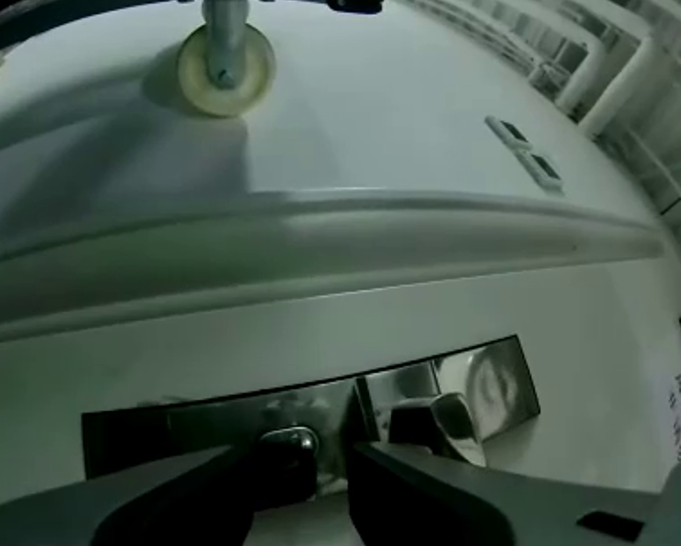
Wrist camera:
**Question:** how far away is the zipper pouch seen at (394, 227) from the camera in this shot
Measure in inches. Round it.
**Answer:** Not in view

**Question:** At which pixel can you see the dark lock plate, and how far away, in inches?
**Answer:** (170, 431), 4in

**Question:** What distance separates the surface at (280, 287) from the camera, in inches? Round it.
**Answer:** 8

